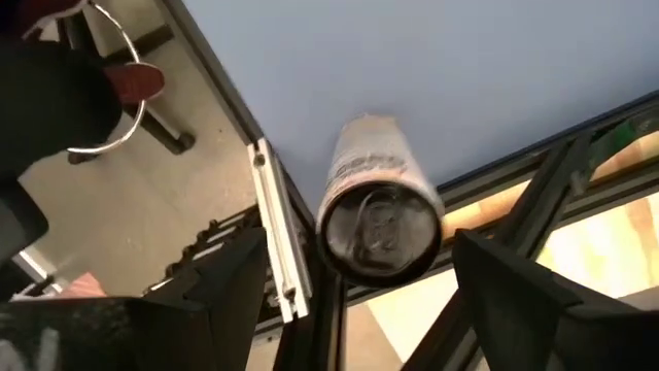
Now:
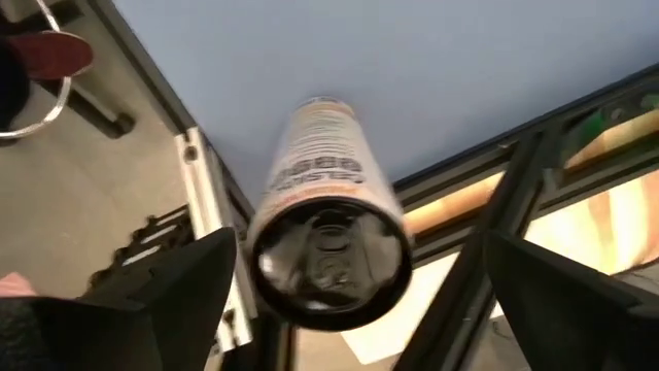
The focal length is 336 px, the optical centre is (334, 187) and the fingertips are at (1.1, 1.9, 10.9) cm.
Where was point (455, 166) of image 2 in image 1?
[488, 173]
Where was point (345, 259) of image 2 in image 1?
[391, 229]
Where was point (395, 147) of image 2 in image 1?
[435, 156]
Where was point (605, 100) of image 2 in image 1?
[635, 111]
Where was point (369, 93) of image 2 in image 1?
[410, 108]
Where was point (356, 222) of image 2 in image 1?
[399, 200]
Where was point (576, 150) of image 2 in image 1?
[605, 158]
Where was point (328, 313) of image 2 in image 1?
[376, 275]
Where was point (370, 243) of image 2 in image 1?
[410, 217]
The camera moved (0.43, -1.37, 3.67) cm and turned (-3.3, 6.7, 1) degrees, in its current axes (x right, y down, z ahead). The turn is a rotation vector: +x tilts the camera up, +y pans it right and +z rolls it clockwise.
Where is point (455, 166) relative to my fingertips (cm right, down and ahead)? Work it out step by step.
Same point in image 1: (488, 173)
Lens distortion: small
Without the rotation = (488, 173) rotated by (3.3, -6.7, -1) degrees = (443, 152)
Parallax in y = 152 − 166 = -14 px
Pixels from centre = 152 − 187 = -35 px
Depth = (focal length × move down − pixels from centre × move ahead) ÷ parallax = (336 × (-1.37) − (-35) × 3.67) ÷ (-14) = (-460.32 − (-128.45)) ÷ (-14) = -331.87 ÷ (-14) = 23.7 cm
Right of the camera = (x − centre x) × depth ÷ focal length = (455 − 334) × 23.7 ÷ 336 = 8.5 cm
Down from the camera = (y − centre y) × depth ÷ focal length = (166 − 187) × 23.7 ÷ 336 = -1.5 cm
Offset = (right, down, depth) − fingertips = (8.5, -1.5, 23.7) − (1.1, 1.9, 10.9) = (7.4, -3.4, 12.8) cm
Between the fingers? no
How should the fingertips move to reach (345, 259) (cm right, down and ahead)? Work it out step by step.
Same point in image 1: (391, 229)
Lens distortion: small
Without the rotation = (391, 229) rotated by (3.3, -6.7, -1) degrees = (352, 208)
Parallax in y = 208 − 259 = -51 px
Pixels from centre = 208 − 187 = 21 px
Depth = (focal length × move down − pixels from centre × move ahead) ÷ parallax = (336 × (-1.37) − 21 × 3.67) ÷ (-51) = (-460.32 − 77.07) ÷ (-51) = -537.39 ÷ (-51) = 10.5 cm
Right of the camera = (x − centre x) × depth ÷ focal length = (345 − 334) × 10.5 ÷ 336 = 0.3 cm
Down from the camera = (y − centre y) × depth ÷ focal length = (259 − 187) × 10.5 ÷ 336 = 2.2 cm
Offset = (right, down, depth) − fingertips = (0.3, 2.2, 10.5) − (1.1, 1.9, 10.9) = (-0.8, 0.3, -0.4) cm
Between the fingers? yes
